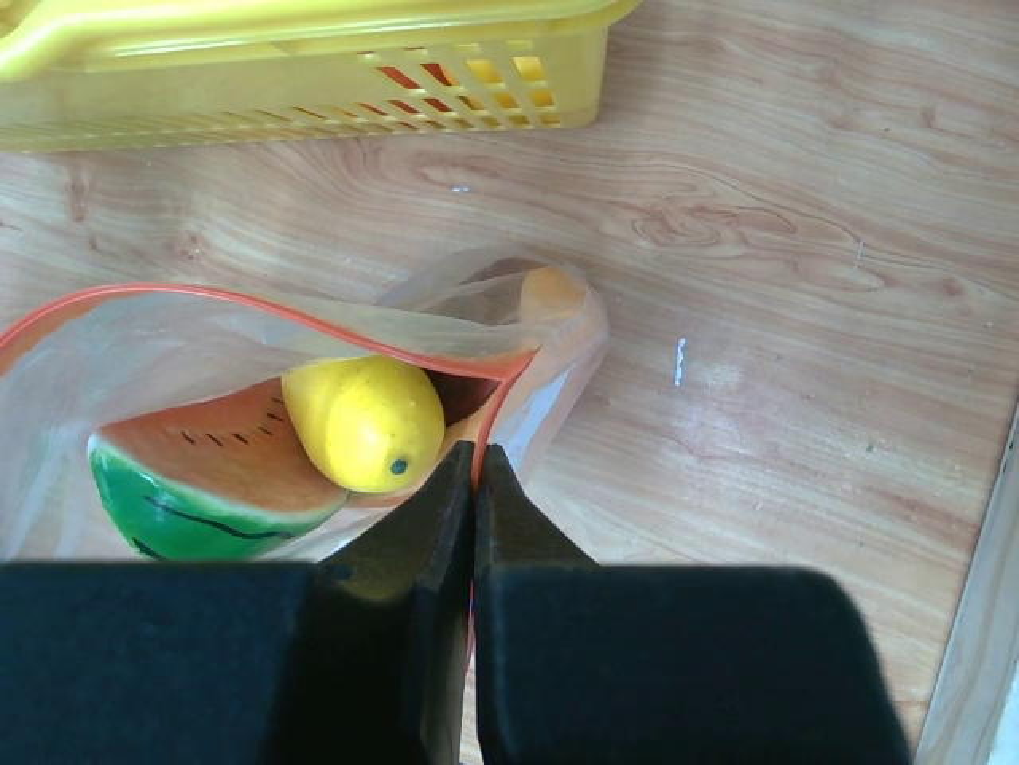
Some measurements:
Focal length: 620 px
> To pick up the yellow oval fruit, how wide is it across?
67 millimetres
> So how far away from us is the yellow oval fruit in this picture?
250 millimetres
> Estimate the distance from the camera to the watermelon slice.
239 millimetres
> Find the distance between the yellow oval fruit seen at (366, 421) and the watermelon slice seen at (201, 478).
67 millimetres
